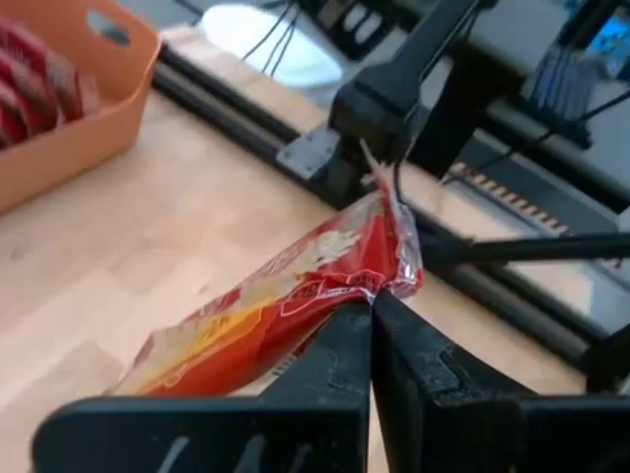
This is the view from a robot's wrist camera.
how much behind point (154,439) is point (17,149)
In centimetres, please. Digits only. -> 29.6
How far away from the viewer does the popcorn bag at (263,309) sit in centimetres? Digits only. -> 11.4
Point (59,75) and point (43,20): how much farther off is the second one in centimetres? Digits only. -> 11.8
i need the depth for point (351,254)
In centimetres, please. Digits only. -> 11.8
